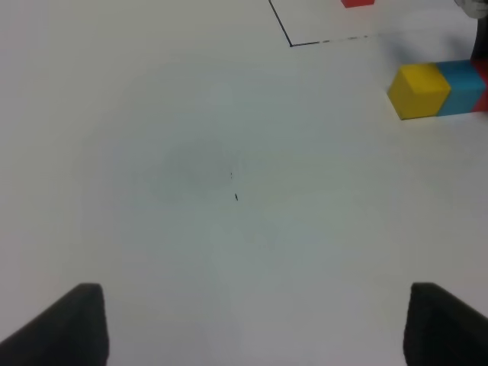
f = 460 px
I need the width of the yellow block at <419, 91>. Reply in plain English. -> It measures about 6.1 cm.
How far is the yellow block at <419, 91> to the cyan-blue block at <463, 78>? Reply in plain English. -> I'd say 5.1 cm.
